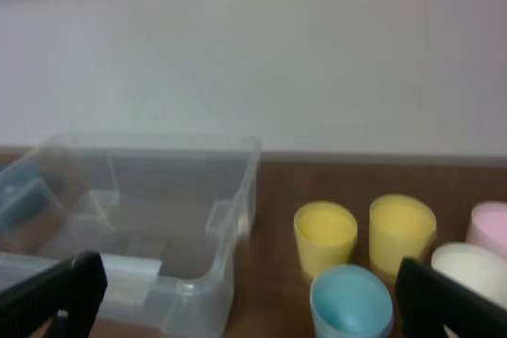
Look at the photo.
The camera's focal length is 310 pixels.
Suppose the photo fades out column by column, beginning on the left. Is the yellow cup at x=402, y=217 gone before the middle of the picture?
(A) no (B) yes
(A)

After a quarter turn to the right, which edge would the yellow cup be closer to, the top or bottom?
(A) bottom (B) top
(A)

